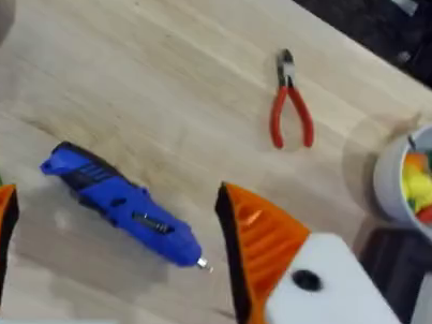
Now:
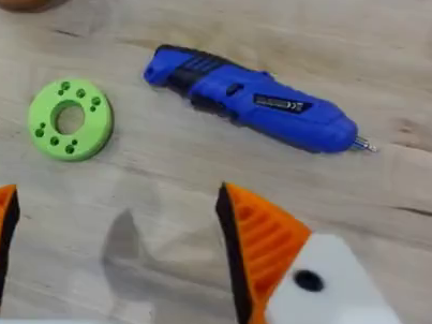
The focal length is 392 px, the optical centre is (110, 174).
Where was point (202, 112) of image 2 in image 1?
[85, 206]
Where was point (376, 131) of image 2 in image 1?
[213, 253]
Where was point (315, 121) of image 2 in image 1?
[175, 242]
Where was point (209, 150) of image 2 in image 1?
[85, 243]
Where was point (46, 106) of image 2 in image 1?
out of view
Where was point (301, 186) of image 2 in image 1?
[152, 285]
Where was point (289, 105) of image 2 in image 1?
[158, 225]
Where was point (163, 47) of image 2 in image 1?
[64, 145]
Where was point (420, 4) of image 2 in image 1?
[261, 154]
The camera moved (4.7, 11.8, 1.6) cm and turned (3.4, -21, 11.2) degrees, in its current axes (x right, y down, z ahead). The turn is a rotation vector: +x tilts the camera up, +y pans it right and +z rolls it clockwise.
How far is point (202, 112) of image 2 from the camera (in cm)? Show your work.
Match in image 1: (85, 206)
Lens distortion: small
With the camera's turn undone = (85, 206) rotated by (-3.4, 21, -11.2) degrees = (242, 222)
Shift in y = 222 − 112 = 110 px
Pixels from centre = 222 − 174 = 48 px
Depth = (focal length × move down − pixels from centre × move ahead) ÷ shift = (392 × 11.8 − 48 × 1.6) ÷ 110 = (4625.6 − 76.8) ÷ 110 = 4548.8 ÷ 110 = 41.4 cm
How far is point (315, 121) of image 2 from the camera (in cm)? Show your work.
Match in image 1: (175, 242)
Lens distortion: small
With the camera's turn undone = (175, 242) rotated by (-3.4, 21, -11.2) degrees = (359, 247)
Shift in y = 247 − 121 = 126 px
Pixels from centre = 247 − 174 = 73 px
Depth = (focal length × move down − pixels from centre × move ahead) ÷ shift = (392 × 11.8 − 73 × 1.6) ÷ 126 = (4625.6 − 116.8) ÷ 126 = 4508.8 ÷ 126 = 35.8 cm
